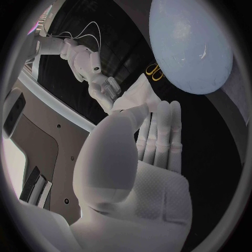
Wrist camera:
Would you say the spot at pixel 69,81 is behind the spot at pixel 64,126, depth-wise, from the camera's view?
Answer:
Nope
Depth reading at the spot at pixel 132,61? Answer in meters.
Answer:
0.92
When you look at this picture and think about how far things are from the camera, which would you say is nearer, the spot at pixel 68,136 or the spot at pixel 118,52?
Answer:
spot at pixel 118,52
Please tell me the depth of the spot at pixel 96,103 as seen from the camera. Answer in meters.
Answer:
1.27
